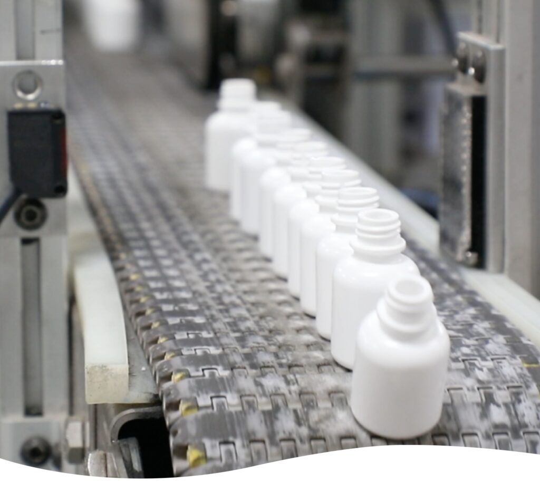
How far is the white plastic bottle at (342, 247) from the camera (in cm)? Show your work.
Opposite edges: (372, 187), (318, 332)
Actual size ≈ 5.4 cm
Apparent size = √((372 − 318)² + (332 − 187)²) = 155 px
Focal length ≈ 2240 px
Depth = focal length × actual size ÷ apparent size = 2240 × 5.4 ÷ 155 = 78.0 cm
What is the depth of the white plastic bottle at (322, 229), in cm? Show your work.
Opposite edges: (352, 169), (302, 310)
Actual size ≈ 5.4 cm
Apparent size = √((352 − 302)² + (310 − 169)²) = 150 px
Depth = focal length × actual size ÷ apparent size = 2240 × 5.4 ÷ 150 = 80.6 cm
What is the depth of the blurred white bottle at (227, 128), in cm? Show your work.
Opposite edges: (245, 78), (209, 189)
Actual size ≈ 5.1 cm
Apparent size = √((245 − 209)² + (189 − 78)²) = 117 px
Depth = focal length × actual size ÷ apparent size = 2240 × 5.1 ÷ 117 = 97.6 cm
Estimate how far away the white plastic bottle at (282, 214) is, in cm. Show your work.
Opposite edges: (318, 140), (274, 272)
Actual size ≈ 5.3 cm
Apparent size = √((318 − 274)² + (272 − 140)²) = 139 px
Depth = focal length × actual size ÷ apparent size = 2240 × 5.3 ÷ 139 = 85.4 cm
